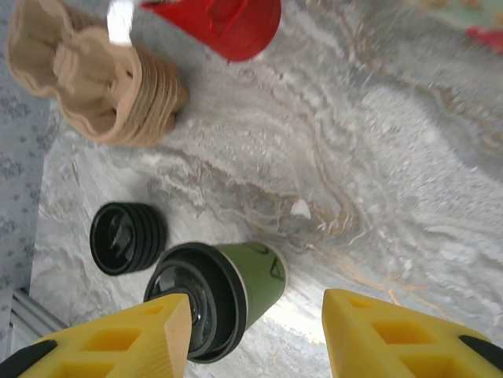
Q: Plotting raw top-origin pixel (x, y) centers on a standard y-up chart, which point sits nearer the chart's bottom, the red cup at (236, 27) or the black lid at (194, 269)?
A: the red cup
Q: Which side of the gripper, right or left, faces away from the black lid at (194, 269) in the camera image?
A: right
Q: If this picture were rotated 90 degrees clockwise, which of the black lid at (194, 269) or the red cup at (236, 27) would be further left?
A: the black lid
